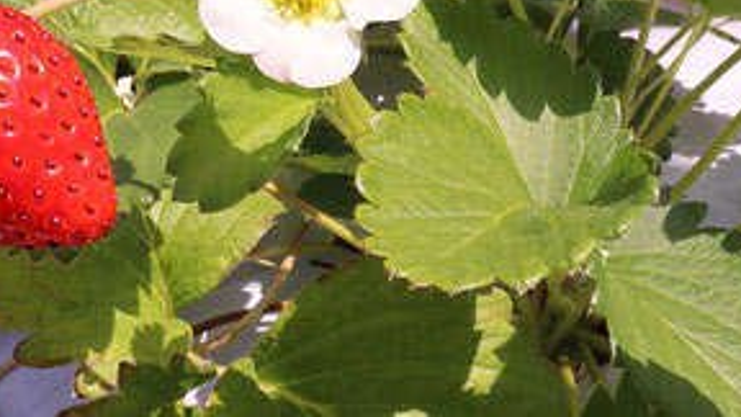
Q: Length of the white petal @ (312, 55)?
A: 1.5 centimeters
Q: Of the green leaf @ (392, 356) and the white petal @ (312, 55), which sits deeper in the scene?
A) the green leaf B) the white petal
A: A
